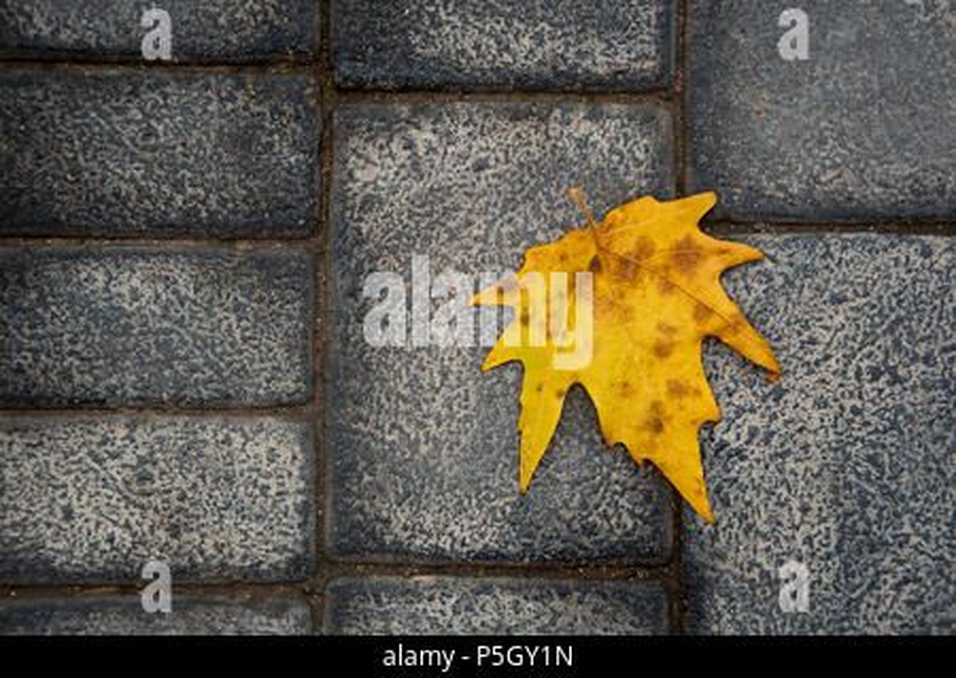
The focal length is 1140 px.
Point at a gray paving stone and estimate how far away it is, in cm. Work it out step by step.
Location: (440, 396)
Endpoints: (470, 557), (479, 103)
Size in pixels = sqrt((479 - 470)^2 + (557 - 103)^2) = 454 px
Actual size ≈ 21.5 cm
Distance = focal length * actual size / size in pixels = 1140 * 21.5 / 454 = 54.0 cm
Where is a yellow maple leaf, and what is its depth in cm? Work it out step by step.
Location: (625, 334)
Endpoints: (612, 445), (642, 198)
Size in pixels = sqrt((642 - 612)^2 + (445 - 198)^2) = 249 px
Actual size ≈ 11.2 cm
Distance = focal length * actual size / size in pixels = 1140 * 11.2 / 249 = 51.3 cm
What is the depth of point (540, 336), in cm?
52.0
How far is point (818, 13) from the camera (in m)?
0.542
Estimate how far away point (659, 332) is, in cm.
51.1
